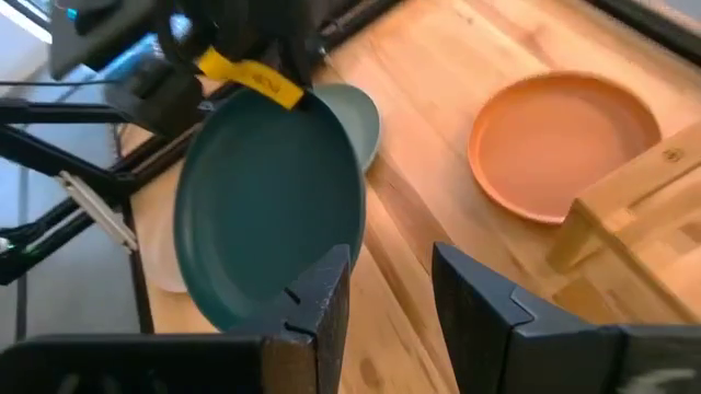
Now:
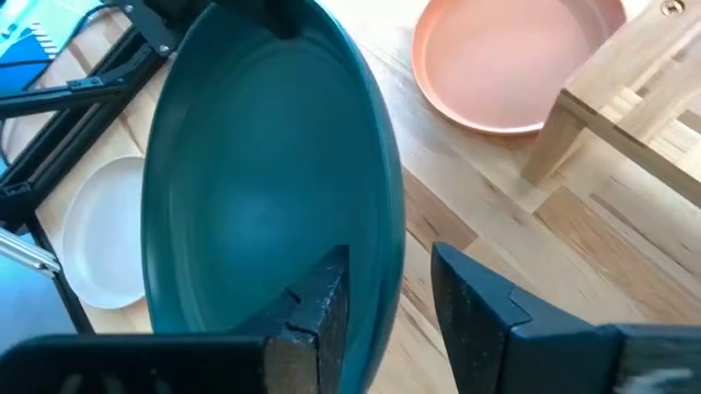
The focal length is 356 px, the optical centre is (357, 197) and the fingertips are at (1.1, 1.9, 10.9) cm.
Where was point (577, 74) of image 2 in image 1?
[590, 189]
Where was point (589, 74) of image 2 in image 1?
[599, 191]
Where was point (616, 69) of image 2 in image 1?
[620, 192]
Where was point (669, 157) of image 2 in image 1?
[652, 268]
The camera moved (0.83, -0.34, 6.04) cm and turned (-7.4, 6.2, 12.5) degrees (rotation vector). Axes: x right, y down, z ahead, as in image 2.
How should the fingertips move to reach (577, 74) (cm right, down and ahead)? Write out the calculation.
Same point in image 1: (590, 189)
Lens distortion: small
Corrected for the turn = (590, 189) rotated by (7.4, -6.2, -12.5) degrees = (531, 100)
Shift in x = 531 - 577 = -46 px
Pixels from centre = 531 - 357 = 174 px
Depth = (focal length × move right - pixels from centre × move ahead) / shift = (356 × 0.83 - 174 × 6.04) / (-46) = (295.48 - 1050.96) / (-46) = -755.48 / (-46) = 16.4 cm
Right of the camera ≈ 10.3 cm
Down from the camera ≈ -5.7 cm
From the fingertips = (right, down, depth) - fingertips = (10.3, -5.7, 16.4) - (1.1, 1.9, 10.9) = (9.2, -7.6, 5.5) cm
Between the fingers? no
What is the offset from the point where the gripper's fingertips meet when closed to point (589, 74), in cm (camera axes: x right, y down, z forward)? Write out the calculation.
Same point in image 1: (599, 191)
Lens distortion: small
Corrected for the turn = (599, 191) rotated by (7.4, -6.2, -12.5) degrees = (539, 101)
Shift in x = 539 - 589 = -50 px
Pixels from centre = 539 - 357 = 182 px
Depth = (focal length × move right - pixels from centre × move ahead) / shift = (356 × 0.83 - 182 × 6.04) / (-50) = (295.48 - 1099.28) / (-50) = -803.8 / (-50) = 16.1 cm
Right of the camera = (x - centre x) × depth / focal length = (589 - 357) × 16.1 / 356 = 10.5 cm
Down from the camera = (y - centre y) × depth / focal length = (74 - 197) × 16.1 / 356 = -5.6 cm
From the fingertips = (right, down, depth) - fingertips = (10.5, -5.6, 16.1) - (1.1, 1.9, 10.9) = (9.4, -7.5, 5.2) cm
Between the fingers? no
